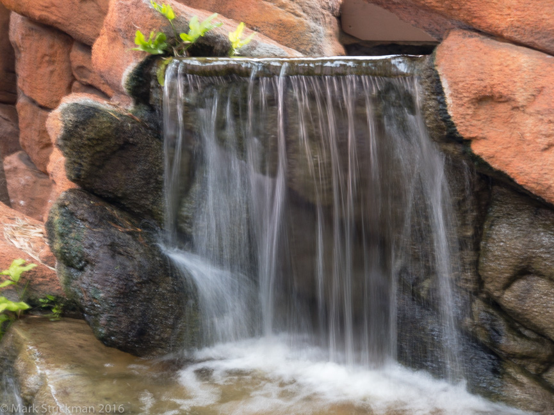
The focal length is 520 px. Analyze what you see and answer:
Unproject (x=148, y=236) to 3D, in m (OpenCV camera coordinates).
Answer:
(-1.05, 0.24, 4.26)

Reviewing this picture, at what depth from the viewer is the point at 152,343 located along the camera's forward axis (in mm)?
3891

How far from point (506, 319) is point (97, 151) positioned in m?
3.26

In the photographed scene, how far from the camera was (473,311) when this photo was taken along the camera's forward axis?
3613mm

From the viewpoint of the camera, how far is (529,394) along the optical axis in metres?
3.38

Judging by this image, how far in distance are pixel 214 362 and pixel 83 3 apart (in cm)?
568

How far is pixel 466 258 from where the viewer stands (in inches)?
142

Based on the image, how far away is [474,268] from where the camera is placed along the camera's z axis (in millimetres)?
3582

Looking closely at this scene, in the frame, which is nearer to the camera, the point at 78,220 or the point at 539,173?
the point at 539,173

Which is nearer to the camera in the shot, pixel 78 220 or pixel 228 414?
pixel 228 414

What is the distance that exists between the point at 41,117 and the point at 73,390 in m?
6.33

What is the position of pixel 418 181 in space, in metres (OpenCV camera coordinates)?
(1.00, -0.18, 3.67)

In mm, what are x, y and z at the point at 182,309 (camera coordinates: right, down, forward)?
(-737, 791, 4043)

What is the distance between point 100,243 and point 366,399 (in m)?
2.19

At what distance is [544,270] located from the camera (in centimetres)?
329

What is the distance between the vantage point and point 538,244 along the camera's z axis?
3279 millimetres

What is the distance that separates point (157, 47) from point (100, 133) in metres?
0.95

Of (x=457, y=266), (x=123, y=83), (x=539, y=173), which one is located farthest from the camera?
(x=123, y=83)

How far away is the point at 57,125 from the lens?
13.2 feet

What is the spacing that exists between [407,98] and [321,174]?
812 mm

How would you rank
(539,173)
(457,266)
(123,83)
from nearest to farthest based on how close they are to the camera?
1. (539,173)
2. (457,266)
3. (123,83)

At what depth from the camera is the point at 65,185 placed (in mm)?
4371

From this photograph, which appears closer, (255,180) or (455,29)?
(455,29)
